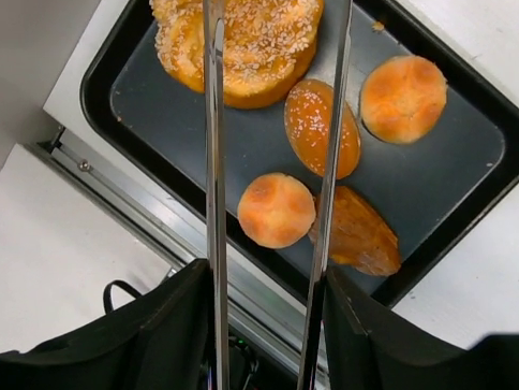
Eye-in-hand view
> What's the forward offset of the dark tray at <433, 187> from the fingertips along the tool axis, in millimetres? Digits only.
178
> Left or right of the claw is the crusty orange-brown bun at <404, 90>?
right
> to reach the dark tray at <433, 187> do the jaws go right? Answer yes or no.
Yes
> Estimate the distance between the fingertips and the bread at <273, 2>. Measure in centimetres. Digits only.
20.2
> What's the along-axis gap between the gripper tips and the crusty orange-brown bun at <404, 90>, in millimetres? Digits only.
200
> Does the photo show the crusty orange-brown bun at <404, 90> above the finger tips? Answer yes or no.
Yes
